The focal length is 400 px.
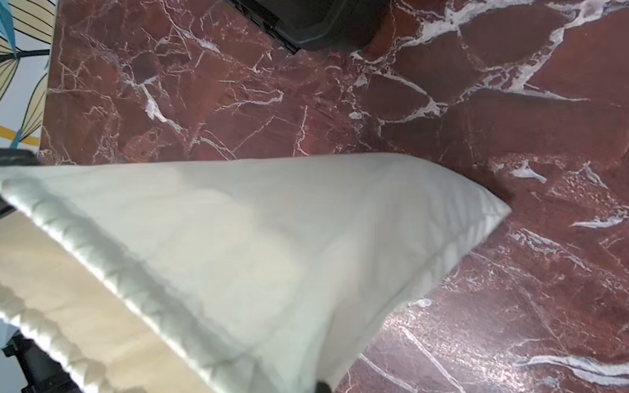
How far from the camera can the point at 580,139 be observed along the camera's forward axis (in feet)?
1.06

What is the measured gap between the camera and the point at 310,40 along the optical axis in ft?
0.94

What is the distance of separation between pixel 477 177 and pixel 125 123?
442mm

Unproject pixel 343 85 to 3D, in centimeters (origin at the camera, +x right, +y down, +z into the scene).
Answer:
(2.8, -10.4, 39.6)

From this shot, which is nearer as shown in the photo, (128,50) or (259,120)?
(259,120)

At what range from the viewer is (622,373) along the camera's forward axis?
1.080 ft

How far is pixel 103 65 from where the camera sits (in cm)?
53.5

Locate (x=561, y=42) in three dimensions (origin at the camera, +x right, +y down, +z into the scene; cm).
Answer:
(19.6, -11.6, 32.0)

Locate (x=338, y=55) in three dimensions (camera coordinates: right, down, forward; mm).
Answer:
(23, -133, 395)

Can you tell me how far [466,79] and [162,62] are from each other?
360 millimetres

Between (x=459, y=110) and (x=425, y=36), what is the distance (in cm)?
7.0

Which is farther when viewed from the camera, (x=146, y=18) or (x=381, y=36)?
(x=146, y=18)

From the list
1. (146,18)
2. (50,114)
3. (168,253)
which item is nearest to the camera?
(168,253)

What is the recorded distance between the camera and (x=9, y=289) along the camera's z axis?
133mm

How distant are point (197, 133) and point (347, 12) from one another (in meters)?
0.26

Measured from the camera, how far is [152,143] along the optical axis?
1.673ft

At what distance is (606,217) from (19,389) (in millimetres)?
561

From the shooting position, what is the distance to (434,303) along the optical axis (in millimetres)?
382

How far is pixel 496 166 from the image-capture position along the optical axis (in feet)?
1.14

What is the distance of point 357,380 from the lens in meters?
0.42

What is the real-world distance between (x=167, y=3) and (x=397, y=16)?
0.29 meters

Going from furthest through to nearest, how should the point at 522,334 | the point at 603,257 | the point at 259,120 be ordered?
the point at 259,120 > the point at 522,334 > the point at 603,257

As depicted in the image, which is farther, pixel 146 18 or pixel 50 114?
pixel 50 114
